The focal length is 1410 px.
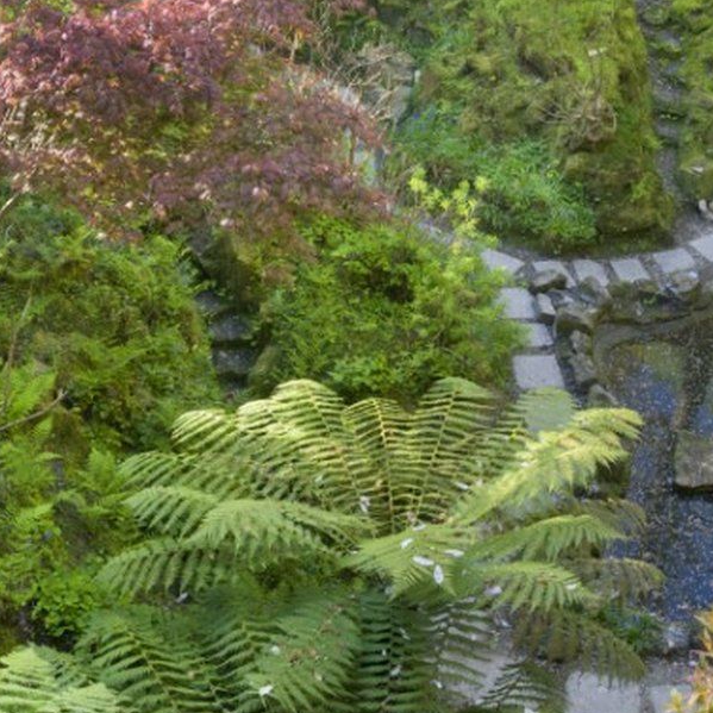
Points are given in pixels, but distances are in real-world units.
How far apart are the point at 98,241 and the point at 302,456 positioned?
2.18 metres

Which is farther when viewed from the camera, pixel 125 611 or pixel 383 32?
pixel 383 32

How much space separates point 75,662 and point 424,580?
1.14 meters

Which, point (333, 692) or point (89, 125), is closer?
point (333, 692)

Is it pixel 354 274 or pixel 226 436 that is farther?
pixel 354 274

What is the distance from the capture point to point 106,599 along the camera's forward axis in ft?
16.3

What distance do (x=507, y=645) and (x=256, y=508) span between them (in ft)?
7.30

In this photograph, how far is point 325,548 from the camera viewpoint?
4.73 meters

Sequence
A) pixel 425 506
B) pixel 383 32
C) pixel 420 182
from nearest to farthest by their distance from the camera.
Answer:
pixel 425 506 < pixel 420 182 < pixel 383 32

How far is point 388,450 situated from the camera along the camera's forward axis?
17.4ft

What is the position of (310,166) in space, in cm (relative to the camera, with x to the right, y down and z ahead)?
(-19, -77, 566)

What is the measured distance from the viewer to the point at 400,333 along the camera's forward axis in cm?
747

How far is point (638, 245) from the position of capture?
32.4 ft

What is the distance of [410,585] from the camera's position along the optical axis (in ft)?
14.0

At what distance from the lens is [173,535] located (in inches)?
210

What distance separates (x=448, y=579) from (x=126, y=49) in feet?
8.27

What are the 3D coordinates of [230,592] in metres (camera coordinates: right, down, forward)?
(-0.43, 0.79, 4.74)

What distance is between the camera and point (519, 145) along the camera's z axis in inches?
406

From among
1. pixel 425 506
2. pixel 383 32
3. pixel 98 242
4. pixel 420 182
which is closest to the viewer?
pixel 425 506

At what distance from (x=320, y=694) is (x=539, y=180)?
620 cm

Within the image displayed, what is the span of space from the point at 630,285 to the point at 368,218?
359 centimetres

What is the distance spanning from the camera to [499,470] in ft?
17.2

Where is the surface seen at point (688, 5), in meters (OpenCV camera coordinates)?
(2.72, -2.88, 11.62)
